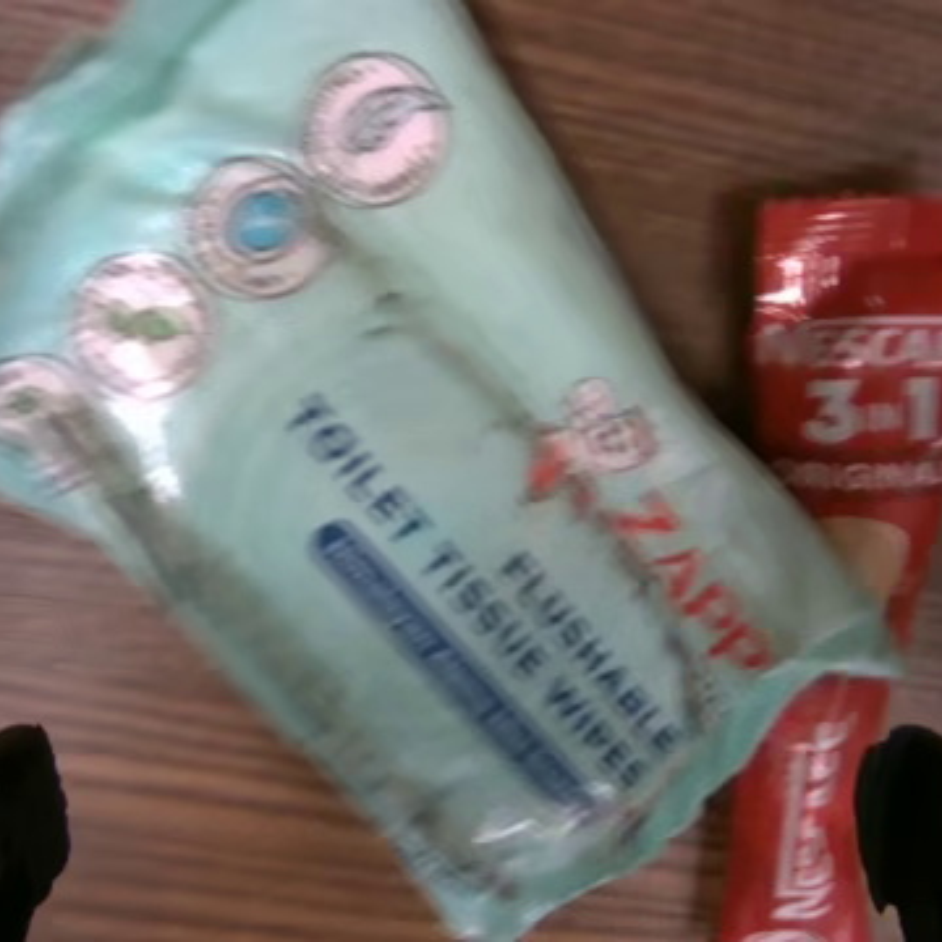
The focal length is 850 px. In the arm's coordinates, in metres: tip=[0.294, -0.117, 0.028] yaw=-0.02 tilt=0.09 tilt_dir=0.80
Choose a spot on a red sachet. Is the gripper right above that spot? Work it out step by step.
Red sachet: pixel (885, 273)
Where the gripper would land: (466, 769)
Gap right in the image ≈ 0.053 m
Gap up in the image ≈ 0.051 m
Image right, in the arm's axes = (cos(yaw), sin(yaw)) = (cos(-0.02), sin(-0.02)) = (1.000, -0.020)
Image up, in the arm's axes = (-sin(yaw), cos(yaw)) = (0.020, 1.000)
Move = gap right × image right + gap up × image up = 0.053 × (1.000, -0.020) + 0.051 × (0.020, 1.000) = (0.054, 0.050) m
Target = tip + move = (0.294, -0.117) + (0.054, 0.050) = (0.348, -0.067) m
Distance to move = √(0.054² + 0.050²) = 0.074 m
Lined up (within 0.02 m)? 0.074 ≥ 0.02, so no
